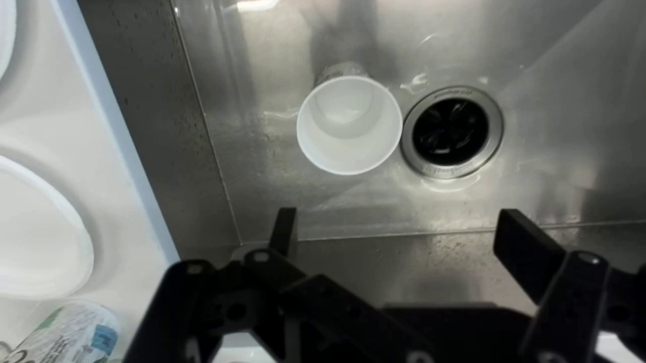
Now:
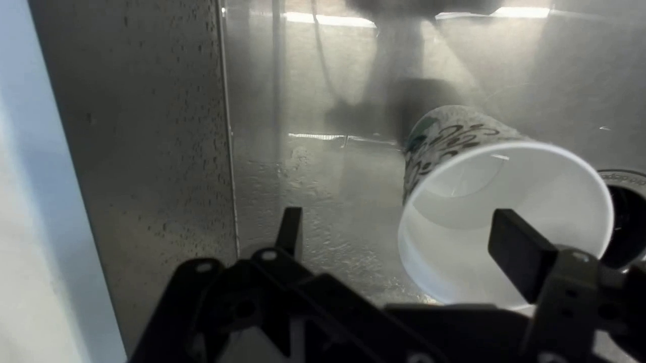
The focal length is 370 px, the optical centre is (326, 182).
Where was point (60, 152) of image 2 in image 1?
[119, 116]
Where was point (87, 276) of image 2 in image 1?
[140, 178]
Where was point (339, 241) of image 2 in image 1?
[290, 169]
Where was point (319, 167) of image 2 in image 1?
[265, 119]
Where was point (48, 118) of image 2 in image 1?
[112, 101]
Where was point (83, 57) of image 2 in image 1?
[119, 71]
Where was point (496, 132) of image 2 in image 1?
[339, 74]
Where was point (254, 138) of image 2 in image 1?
[218, 108]
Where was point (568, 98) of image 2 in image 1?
[407, 47]
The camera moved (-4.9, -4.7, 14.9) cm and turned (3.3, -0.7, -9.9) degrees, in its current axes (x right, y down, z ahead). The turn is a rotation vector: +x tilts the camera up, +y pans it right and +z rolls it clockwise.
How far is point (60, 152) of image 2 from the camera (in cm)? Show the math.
Same point in image 1: (119, 116)
Lens distortion: small
With the camera's turn undone = (119, 116) rotated by (-3.3, 0.7, 9.9) degrees = (139, 105)
Disparity in x = 139 − 60 = 79 px
Pixels from centre = 139 − 326 = -187 px
Depth = (focal length × move right − pixels from centre × move ahead) ÷ disparity = (370 × (-4.9) − (-187) × 14.9) ÷ 79 = (-1813 − (-2786.3)) ÷ 79 = 973.3 ÷ 79 = 12.3 cm
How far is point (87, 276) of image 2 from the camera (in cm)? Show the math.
Same point in image 1: (140, 178)
Lens distortion: small
With the camera's turn undone = (140, 178) rotated by (-3.3, 0.7, 9.9) degrees = (147, 168)
Disparity in y = 168 − 276 = -108 px
Pixels from centre = 168 − 182 = -14 px
Depth = (focal length × move down − pixels from centre × move ahead) ÷ disparity = (370 × (-4.7) − (-14) × 14.9) ÷ (-108) = (-1739 − (-208.6)) ÷ (-108) = -1530.4 ÷ (-108) = 14.2 cm
